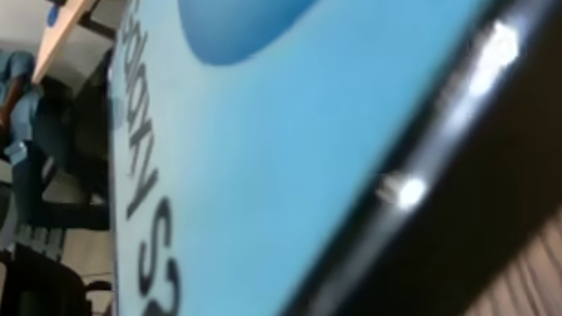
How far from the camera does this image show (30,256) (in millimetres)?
324

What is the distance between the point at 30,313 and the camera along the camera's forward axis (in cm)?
30.2

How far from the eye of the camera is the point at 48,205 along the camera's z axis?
2.350 m

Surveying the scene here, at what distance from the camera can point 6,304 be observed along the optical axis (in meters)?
0.297

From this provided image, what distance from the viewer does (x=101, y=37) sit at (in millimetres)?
2199

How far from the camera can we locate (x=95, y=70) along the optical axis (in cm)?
229.5

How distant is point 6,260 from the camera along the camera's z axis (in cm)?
31.1

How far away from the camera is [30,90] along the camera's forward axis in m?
2.179

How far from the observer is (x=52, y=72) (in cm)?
229.2
